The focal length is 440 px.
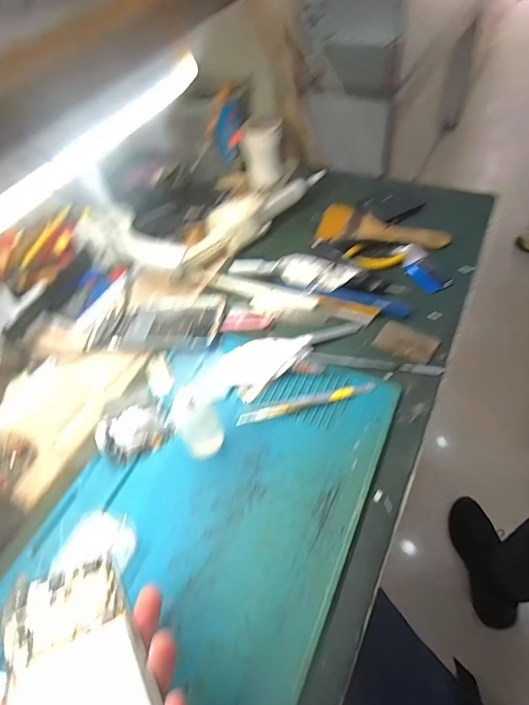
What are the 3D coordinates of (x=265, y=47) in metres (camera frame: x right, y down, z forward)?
(0.002, -0.312, 0.456)

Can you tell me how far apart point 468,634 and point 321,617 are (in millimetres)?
828

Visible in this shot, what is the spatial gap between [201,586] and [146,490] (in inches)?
3.84

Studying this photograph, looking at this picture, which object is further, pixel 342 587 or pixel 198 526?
pixel 198 526

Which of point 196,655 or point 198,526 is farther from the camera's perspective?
point 198,526

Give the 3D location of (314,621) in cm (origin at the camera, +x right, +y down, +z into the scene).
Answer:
(3.7, 19.8, 31.9)

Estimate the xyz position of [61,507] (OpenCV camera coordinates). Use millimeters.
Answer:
(-180, 139, 397)

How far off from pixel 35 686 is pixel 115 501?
5.91 inches

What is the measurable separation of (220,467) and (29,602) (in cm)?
17.0

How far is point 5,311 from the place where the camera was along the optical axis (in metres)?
0.535

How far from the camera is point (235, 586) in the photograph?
0.341 m

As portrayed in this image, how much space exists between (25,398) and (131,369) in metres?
0.115

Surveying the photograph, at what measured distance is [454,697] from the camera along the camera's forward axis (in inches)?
19.43

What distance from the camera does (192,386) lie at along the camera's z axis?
0.458m

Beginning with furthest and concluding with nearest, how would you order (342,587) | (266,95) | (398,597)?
(398,597) > (266,95) > (342,587)

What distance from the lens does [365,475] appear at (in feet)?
1.253

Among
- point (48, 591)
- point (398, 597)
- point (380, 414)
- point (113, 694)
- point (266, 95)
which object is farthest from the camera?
point (398, 597)

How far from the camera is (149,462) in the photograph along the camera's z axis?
41.5 cm

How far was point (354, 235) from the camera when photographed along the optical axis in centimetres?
57.5

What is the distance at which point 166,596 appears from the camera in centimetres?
34.1

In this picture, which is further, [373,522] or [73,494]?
[73,494]

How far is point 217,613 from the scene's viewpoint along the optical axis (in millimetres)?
332

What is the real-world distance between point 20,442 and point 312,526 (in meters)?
0.303
